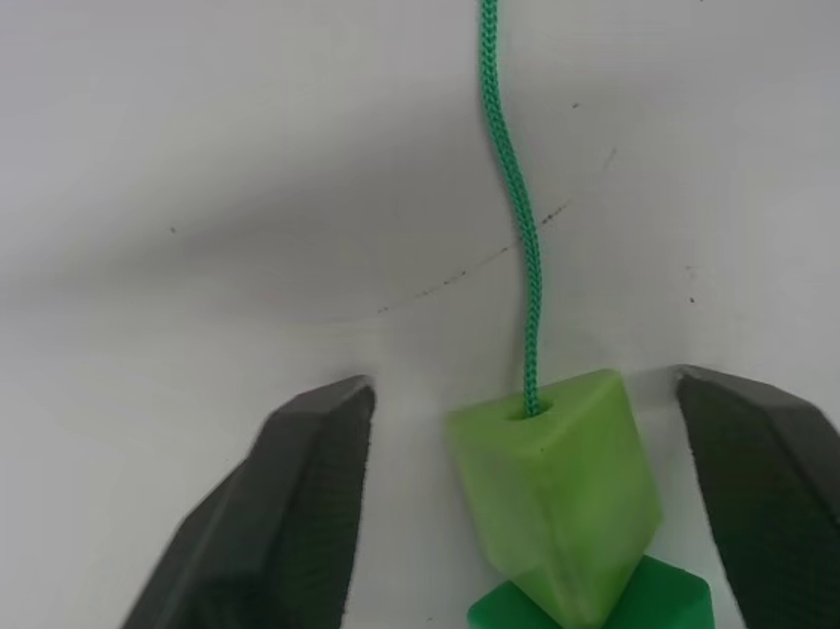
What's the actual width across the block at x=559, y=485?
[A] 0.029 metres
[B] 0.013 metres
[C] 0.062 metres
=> A
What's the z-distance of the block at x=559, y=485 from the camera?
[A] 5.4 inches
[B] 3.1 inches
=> B
